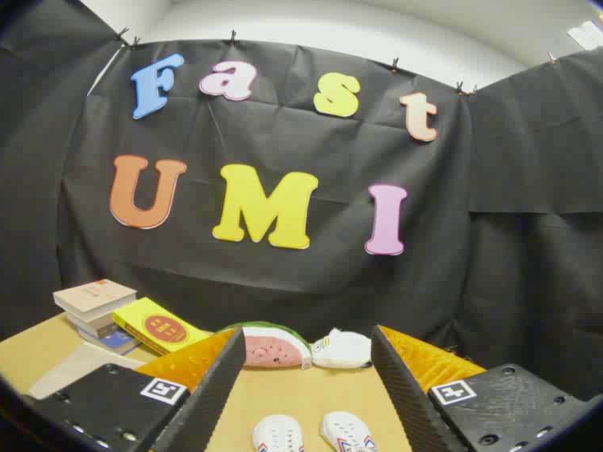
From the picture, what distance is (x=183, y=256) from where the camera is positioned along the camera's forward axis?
893mm

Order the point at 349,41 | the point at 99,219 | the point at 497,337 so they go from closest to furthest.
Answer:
the point at 497,337 < the point at 99,219 < the point at 349,41

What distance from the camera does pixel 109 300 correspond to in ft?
1.869

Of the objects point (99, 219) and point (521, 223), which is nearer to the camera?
point (521, 223)

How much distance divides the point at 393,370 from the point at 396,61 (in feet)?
4.676

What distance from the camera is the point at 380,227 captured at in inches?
38.21

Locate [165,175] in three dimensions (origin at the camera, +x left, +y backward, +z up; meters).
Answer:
(0.541, -0.901, 0.223)

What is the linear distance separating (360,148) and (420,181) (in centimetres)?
29.6

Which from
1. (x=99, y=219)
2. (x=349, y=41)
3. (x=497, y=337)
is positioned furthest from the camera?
(x=349, y=41)

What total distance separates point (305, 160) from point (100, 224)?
0.911 metres

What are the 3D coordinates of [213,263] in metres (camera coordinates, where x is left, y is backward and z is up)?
(0.327, -0.910, -0.159)

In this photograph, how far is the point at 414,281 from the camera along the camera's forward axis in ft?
3.226

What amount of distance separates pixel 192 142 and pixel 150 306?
0.715 m

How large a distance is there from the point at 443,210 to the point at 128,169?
1.363m

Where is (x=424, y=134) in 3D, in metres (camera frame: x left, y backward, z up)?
(-0.546, -0.990, 0.468)

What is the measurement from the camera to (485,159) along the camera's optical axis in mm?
913

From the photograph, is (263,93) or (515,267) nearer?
(515,267)

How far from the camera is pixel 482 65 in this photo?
38.35 inches

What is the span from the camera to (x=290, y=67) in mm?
959

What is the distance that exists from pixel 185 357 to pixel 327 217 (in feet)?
2.873

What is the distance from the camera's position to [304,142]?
3.127 feet

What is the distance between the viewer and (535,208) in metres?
0.641
